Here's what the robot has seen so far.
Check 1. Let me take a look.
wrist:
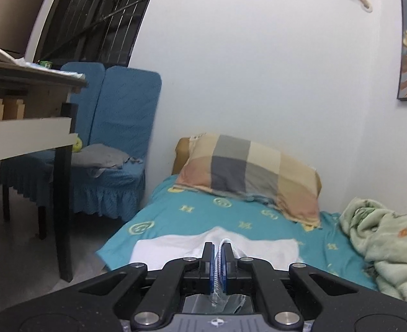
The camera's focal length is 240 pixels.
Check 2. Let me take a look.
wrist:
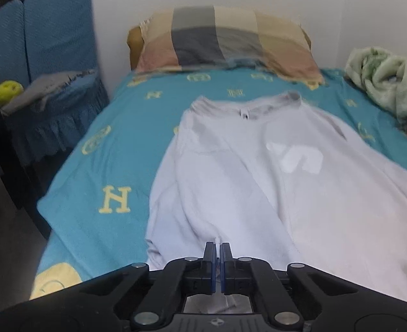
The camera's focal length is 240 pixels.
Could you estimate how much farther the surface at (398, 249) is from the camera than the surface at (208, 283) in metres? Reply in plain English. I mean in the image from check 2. The surface at (398, 249) is 0.08 m farther back.
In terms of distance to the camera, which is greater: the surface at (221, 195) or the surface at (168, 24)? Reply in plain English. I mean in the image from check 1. The surface at (168, 24).
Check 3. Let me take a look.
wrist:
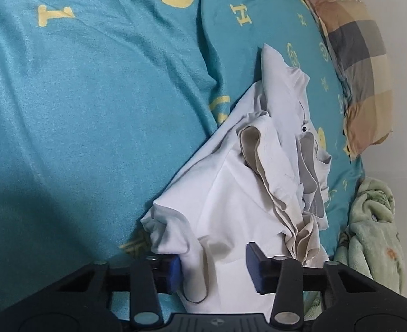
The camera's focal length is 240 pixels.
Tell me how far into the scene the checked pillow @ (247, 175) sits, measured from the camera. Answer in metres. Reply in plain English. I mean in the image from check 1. I'd estimate 1.14 m.
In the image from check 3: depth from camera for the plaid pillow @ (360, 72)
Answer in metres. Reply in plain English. Maybe 0.80 m.
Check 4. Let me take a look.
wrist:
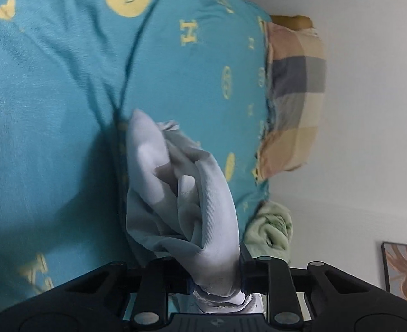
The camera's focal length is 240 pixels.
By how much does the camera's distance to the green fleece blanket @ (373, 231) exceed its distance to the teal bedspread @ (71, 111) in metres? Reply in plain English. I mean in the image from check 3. Depth difference is 0.44 m.
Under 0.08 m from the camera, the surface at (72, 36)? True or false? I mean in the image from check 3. False
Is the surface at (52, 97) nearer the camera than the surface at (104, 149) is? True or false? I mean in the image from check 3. True
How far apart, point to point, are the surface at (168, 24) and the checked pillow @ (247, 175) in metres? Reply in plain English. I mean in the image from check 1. Best guess: 1.04 m.
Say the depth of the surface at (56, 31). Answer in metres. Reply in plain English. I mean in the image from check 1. About 1.40 m.
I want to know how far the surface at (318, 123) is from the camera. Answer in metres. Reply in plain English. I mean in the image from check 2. The depth is 0.41 m.
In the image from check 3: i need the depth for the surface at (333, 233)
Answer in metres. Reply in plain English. Roughly 0.62 m from the viewpoint.
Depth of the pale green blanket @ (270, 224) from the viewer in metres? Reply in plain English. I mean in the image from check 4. It's roughly 0.98 m from the lens.
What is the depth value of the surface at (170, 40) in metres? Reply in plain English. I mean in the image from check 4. Somewhere near 0.30 m.
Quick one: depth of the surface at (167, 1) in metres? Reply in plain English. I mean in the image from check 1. Looks like 1.28 m.
